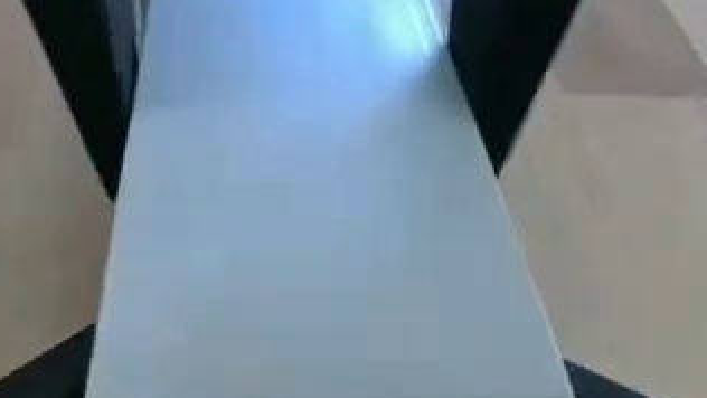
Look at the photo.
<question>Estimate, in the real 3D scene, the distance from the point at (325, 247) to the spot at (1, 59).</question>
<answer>5.0 inches</answer>
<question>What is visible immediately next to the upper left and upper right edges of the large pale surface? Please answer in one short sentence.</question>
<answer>Dark, angular parts are next to the pale surface on both sides.</answer>
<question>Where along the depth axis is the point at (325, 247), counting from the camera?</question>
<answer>3.4 inches</answer>
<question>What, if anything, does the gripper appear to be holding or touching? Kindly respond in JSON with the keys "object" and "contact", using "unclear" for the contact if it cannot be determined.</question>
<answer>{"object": "smooth, flat, pale blue-grey panel-like item", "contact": "unclear"}</answer>
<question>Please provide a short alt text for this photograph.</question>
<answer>A blurry close-up shows a smooth, pale surface between dark angular parts, with a beige background on both sides.</answer>
